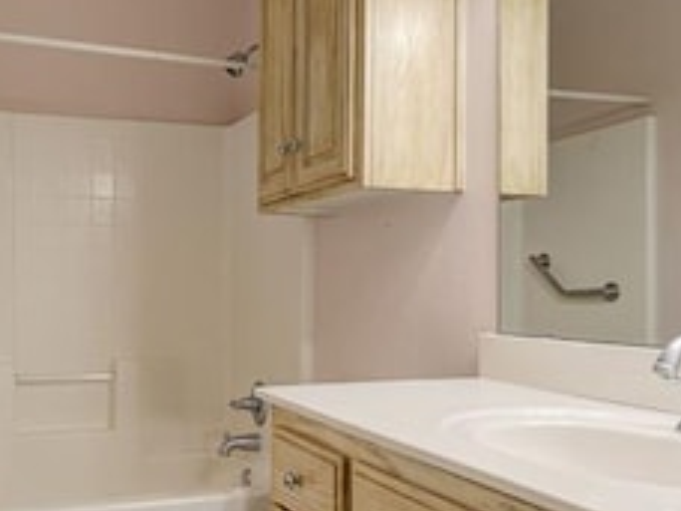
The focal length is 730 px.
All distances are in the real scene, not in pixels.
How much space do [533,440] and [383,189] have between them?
2.25 feet

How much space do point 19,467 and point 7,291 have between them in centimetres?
68

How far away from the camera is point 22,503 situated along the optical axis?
2.27 meters

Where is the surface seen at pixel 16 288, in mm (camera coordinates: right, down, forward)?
(-1285, 132, 2698)

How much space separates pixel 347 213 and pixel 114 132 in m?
1.24

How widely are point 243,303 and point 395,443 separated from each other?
2019mm

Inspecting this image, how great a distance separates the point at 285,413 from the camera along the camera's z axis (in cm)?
127

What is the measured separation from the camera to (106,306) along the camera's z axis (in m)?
2.86

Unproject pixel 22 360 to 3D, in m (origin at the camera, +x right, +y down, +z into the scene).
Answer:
(-1.26, 0.41, 2.69)

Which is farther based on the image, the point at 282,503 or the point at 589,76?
the point at 589,76

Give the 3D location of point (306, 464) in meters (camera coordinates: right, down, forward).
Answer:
(-0.07, 0.35, 1.20)

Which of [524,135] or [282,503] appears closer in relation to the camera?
[282,503]

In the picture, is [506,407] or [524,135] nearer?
[506,407]

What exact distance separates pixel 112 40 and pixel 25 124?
0.50m

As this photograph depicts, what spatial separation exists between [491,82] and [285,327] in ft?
3.85

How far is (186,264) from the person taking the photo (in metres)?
3.02

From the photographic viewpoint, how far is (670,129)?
135cm

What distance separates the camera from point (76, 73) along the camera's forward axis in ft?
9.30

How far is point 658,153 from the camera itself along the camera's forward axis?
1.37 meters

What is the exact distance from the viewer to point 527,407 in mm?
1270

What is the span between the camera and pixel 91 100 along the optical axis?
2.87 meters
